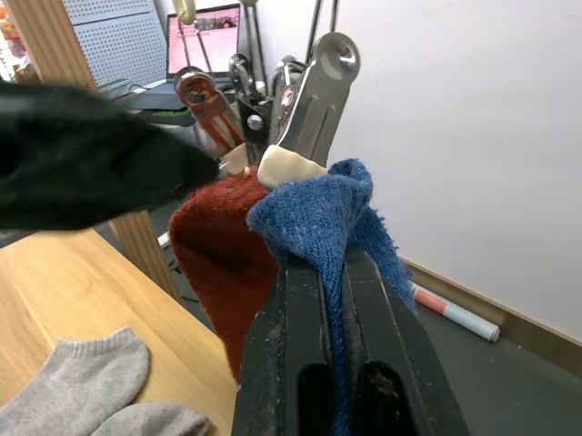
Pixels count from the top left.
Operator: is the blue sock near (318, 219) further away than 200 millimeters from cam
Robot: No
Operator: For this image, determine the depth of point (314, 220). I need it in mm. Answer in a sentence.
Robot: It's roughly 83 millimeters from the lens.
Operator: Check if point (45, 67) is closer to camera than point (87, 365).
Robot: No
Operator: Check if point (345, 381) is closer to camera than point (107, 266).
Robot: Yes
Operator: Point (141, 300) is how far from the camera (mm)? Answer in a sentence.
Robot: The depth is 344 millimeters.
